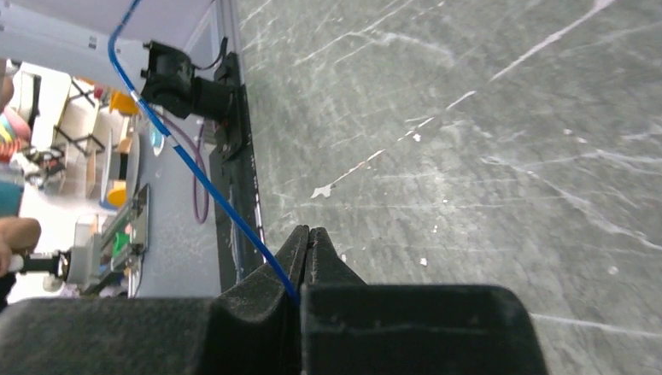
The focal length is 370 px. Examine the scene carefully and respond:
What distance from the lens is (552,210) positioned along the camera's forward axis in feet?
0.831

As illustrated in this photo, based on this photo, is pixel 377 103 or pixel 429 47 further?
pixel 377 103

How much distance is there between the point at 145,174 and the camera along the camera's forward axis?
0.917 m

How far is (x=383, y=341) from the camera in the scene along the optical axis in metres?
0.031

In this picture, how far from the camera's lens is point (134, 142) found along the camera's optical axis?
1.001 m

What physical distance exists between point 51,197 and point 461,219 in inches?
114.30

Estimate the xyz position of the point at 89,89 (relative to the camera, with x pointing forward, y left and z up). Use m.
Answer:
(2.813, 1.869, 0.759)

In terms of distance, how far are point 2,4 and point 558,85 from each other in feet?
1.857

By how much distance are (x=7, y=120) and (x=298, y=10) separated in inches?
117.51

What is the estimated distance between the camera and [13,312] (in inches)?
1.27

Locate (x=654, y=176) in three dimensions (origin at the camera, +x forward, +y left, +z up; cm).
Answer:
(21.8, -19.0, 0.7)

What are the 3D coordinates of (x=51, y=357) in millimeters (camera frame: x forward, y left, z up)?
(30, 23, -14)

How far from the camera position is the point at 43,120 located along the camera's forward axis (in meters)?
2.551

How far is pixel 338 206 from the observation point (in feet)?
1.328

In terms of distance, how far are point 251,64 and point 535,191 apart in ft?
1.594

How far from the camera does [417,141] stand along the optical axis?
344 millimetres

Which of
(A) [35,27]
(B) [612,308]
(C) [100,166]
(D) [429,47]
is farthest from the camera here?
(C) [100,166]

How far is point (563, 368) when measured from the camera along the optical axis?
0.234m

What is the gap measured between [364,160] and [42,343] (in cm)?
36.5

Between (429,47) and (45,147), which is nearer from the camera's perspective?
(429,47)

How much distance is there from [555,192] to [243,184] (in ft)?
1.373

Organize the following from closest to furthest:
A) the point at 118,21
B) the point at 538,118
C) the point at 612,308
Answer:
the point at 612,308 < the point at 538,118 < the point at 118,21

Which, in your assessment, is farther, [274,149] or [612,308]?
[274,149]
